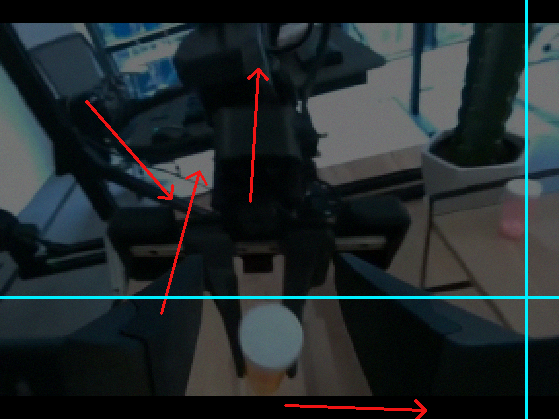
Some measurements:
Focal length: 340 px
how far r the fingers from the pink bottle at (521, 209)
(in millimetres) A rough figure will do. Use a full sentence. The gap from the gripper tips to the pink bottle at (521, 209) is around 350 millimeters.
